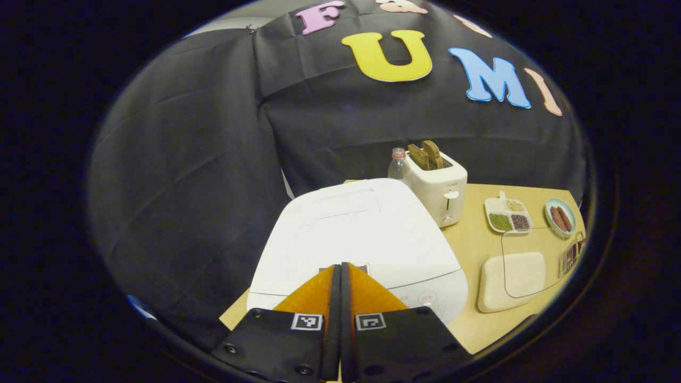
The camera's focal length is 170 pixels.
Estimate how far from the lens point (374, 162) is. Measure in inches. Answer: Close to 28.3 in.
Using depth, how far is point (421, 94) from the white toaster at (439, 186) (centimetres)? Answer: 44.4 cm
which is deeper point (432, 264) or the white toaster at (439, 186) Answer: It would be the white toaster at (439, 186).
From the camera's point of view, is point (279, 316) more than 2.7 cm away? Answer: yes
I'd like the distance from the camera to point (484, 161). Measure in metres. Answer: Depth: 0.519 m.
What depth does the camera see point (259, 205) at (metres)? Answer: The camera is 0.770 m from point (259, 205).
